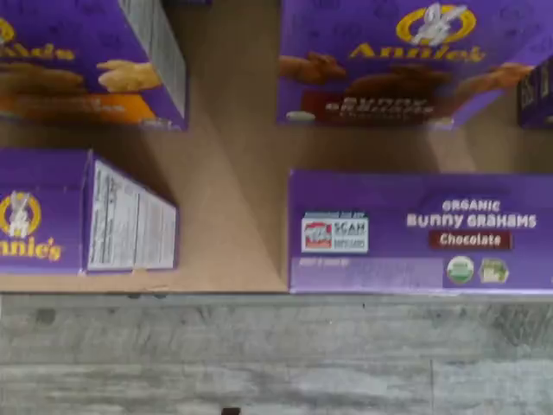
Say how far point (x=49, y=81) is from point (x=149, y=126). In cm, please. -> 9.4 cm
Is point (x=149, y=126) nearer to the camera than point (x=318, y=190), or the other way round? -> point (x=318, y=190)
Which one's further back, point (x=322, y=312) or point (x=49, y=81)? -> point (x=322, y=312)
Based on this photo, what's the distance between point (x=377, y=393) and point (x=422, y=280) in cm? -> 29.0 cm
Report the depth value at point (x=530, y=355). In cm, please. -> 45.9 cm
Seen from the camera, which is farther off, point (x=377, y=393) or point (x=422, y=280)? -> point (x=377, y=393)
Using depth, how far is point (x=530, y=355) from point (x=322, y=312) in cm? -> 18.5 cm
